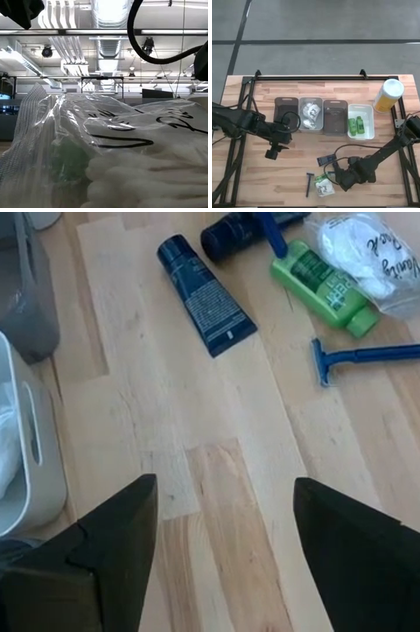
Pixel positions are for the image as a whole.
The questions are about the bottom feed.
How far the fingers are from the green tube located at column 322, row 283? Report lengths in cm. 25.2 centimeters
